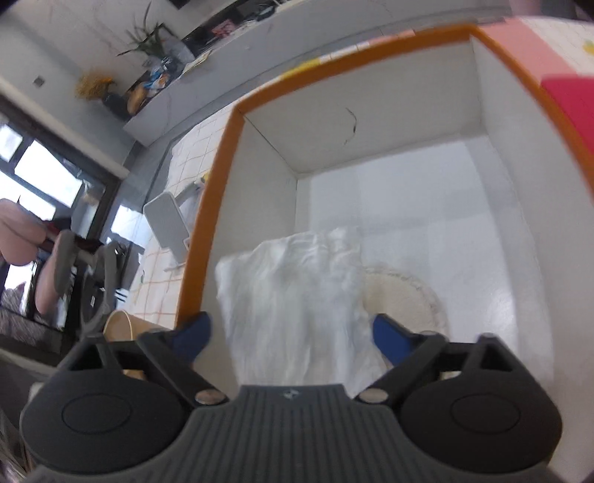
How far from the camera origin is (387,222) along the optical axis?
0.227 m

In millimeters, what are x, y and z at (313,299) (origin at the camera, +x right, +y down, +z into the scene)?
(10, 24, 130)

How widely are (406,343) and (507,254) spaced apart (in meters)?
0.134

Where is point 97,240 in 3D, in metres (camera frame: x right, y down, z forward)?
(-1.182, -0.052, 1.382)

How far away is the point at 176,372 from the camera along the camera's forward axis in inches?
2.62

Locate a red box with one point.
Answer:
[572, 100]

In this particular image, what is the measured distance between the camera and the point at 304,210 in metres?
0.280

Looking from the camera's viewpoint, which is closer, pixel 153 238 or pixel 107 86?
pixel 153 238

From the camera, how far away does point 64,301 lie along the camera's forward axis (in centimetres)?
136.3

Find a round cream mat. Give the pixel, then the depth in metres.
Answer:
(405, 297), 0.187 metres

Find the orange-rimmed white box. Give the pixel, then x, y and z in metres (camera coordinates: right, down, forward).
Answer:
(223, 175), at (-0.051, -0.055, 0.197)

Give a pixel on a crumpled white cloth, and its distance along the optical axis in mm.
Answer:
[297,305], 128 mm

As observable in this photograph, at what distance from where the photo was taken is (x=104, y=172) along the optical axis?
75.30 inches

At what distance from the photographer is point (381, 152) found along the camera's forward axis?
0.838ft

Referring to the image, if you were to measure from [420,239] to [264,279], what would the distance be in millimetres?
138

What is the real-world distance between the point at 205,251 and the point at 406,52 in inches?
8.09

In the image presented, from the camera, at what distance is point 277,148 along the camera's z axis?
26.3cm

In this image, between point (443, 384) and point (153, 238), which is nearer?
point (443, 384)

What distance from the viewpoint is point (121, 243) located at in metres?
1.418

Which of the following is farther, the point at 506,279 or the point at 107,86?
the point at 107,86

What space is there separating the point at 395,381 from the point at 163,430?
0.057 meters
